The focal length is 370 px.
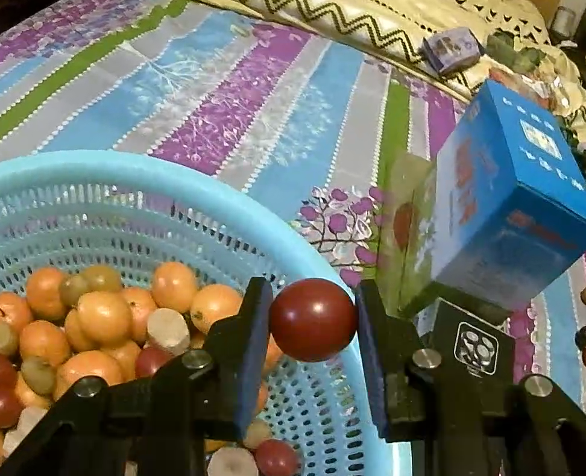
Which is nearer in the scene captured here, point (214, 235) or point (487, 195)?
point (487, 195)

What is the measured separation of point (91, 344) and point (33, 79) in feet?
1.320

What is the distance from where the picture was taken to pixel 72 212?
9.64 inches

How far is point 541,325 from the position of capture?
365 mm

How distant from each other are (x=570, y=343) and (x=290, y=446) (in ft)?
1.227

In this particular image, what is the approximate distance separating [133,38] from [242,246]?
0.464m

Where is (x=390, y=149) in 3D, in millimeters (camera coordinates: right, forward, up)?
(135, 491, 122)

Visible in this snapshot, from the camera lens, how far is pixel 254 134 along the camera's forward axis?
17.34 inches

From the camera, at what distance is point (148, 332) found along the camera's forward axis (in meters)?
0.235

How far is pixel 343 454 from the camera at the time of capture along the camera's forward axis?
0.184 m

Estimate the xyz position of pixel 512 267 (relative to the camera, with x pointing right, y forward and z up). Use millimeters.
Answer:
(149, 222, -24)

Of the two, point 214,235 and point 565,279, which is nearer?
point 214,235

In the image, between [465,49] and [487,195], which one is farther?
[465,49]

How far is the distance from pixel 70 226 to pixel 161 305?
0.309ft

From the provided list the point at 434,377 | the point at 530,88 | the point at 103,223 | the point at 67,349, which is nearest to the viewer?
the point at 434,377

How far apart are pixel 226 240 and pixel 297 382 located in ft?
0.358

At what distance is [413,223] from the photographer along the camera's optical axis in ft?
1.165

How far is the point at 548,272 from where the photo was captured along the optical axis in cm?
21.5

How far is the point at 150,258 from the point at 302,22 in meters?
0.591

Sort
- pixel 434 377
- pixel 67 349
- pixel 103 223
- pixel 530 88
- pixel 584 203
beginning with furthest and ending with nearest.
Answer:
pixel 530 88, pixel 103 223, pixel 67 349, pixel 584 203, pixel 434 377

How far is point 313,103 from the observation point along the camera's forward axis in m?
0.509

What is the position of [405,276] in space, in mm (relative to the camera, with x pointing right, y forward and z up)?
(96, 310, -34)

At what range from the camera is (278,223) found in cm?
24.0
